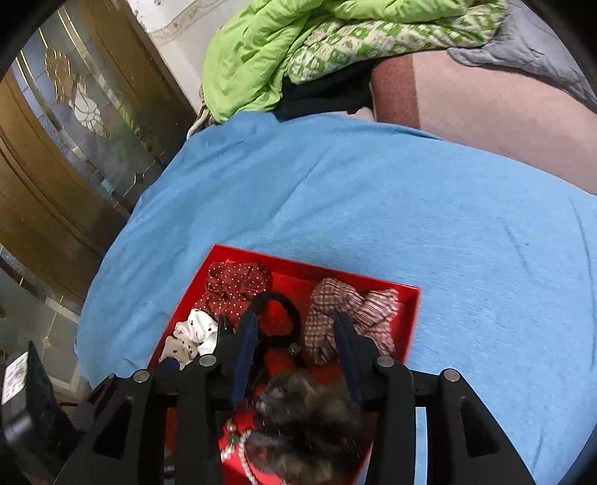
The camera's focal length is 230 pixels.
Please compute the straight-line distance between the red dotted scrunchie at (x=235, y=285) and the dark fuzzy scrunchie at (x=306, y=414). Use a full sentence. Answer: The distance separating the red dotted scrunchie at (x=235, y=285) and the dark fuzzy scrunchie at (x=306, y=414) is roughly 5.7 inches.
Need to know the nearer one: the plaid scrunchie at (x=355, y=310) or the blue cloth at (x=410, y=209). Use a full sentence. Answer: Weighing the plaid scrunchie at (x=355, y=310) against the blue cloth at (x=410, y=209) for camera distance, the nearer is the plaid scrunchie.
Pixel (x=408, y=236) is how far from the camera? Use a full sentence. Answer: Relative to the camera, pixel (x=408, y=236) sits at a depth of 9.3 inches.
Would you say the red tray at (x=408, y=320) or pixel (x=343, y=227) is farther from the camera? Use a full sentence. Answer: In this photo, of the red tray at (x=408, y=320) and pixel (x=343, y=227), the more distant one is pixel (x=343, y=227).
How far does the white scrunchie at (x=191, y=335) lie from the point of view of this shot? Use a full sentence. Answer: The distance between the camera and the white scrunchie at (x=191, y=335) comes out to 8.2 inches.
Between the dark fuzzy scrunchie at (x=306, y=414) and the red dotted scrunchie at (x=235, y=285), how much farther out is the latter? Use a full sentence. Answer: Along the depth axis, the red dotted scrunchie at (x=235, y=285) lies beyond the dark fuzzy scrunchie at (x=306, y=414) by 4.0 inches.
